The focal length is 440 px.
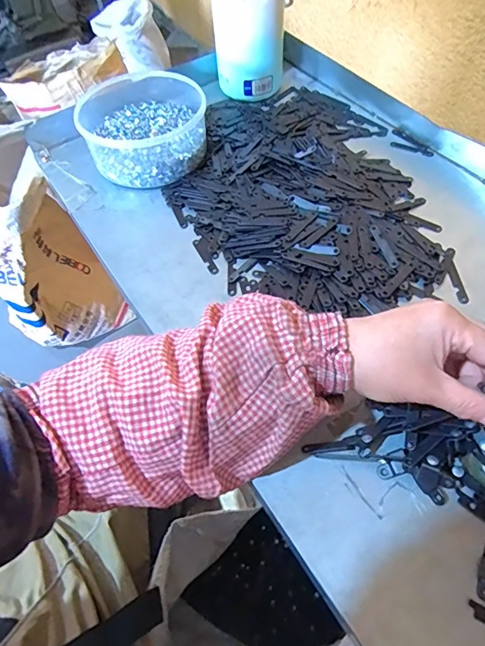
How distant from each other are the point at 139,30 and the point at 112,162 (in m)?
1.796

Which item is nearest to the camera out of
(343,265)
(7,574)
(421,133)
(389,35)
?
(343,265)

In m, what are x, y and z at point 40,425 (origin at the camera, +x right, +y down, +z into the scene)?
(-0.132, 0.067, 0.297)

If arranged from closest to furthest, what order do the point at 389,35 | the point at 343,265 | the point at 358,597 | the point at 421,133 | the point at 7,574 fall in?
the point at 358,597, the point at 343,265, the point at 7,574, the point at 421,133, the point at 389,35

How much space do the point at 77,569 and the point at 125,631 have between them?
0.083 meters

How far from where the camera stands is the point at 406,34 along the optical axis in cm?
129.8

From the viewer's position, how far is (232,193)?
19.39 inches

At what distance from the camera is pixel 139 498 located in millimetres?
317

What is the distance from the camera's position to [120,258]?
0.456 m

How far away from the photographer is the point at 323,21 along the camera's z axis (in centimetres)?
155.8

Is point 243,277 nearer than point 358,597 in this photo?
No

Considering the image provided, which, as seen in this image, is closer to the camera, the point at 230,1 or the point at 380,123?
the point at 230,1

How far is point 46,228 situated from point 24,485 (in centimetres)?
121.2

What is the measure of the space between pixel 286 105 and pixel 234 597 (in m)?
0.736

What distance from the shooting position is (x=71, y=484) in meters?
0.310

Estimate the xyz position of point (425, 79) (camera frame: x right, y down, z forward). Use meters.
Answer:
(0.564, -0.752, 1.321)

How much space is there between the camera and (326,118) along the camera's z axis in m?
0.574

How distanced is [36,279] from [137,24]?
1.395 meters

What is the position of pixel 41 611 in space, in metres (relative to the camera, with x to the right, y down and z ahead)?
(-0.182, 0.260, 0.422)

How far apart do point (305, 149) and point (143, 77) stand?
251 mm

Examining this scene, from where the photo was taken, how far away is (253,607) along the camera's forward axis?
698 mm

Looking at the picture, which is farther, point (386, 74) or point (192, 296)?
point (386, 74)

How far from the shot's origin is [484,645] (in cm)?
27.6
